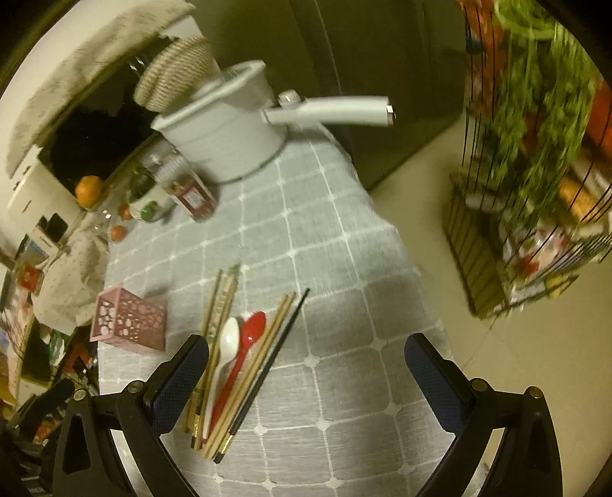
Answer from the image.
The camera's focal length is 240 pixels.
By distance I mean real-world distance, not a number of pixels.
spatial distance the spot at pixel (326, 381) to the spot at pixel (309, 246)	16.6 centimeters
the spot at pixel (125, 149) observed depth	40.9 centimeters
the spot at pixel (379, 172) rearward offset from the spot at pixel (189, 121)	40.5 centimeters
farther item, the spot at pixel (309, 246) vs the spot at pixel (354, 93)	the spot at pixel (354, 93)
